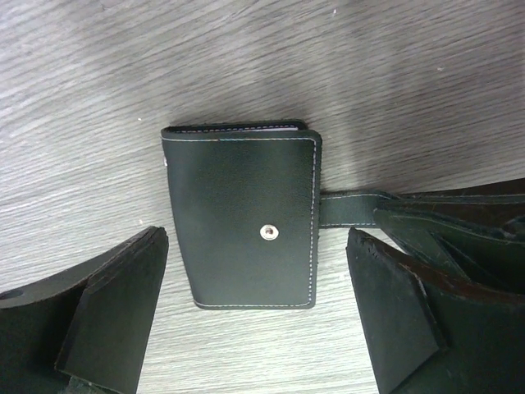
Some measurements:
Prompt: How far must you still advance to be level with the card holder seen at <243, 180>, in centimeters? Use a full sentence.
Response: The gripper's remaining advance to be level with the card holder seen at <243, 180> is 2.5 centimeters.

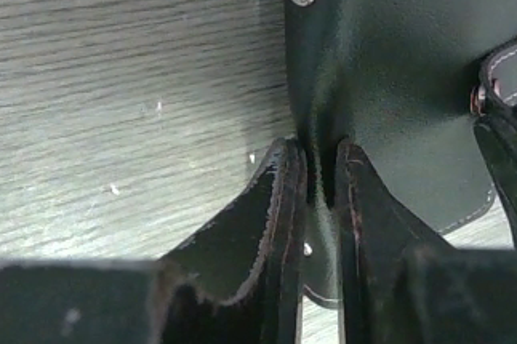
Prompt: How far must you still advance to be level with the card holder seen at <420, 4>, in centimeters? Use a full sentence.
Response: The gripper's remaining advance to be level with the card holder seen at <420, 4> is 1.7 centimeters.

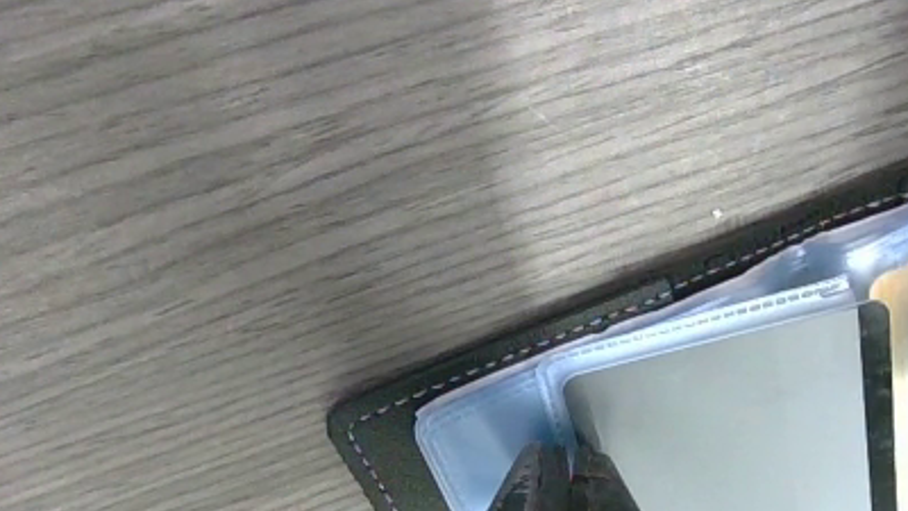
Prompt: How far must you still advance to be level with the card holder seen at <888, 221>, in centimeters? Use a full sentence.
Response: The gripper's remaining advance to be level with the card holder seen at <888, 221> is 3.0 centimeters.

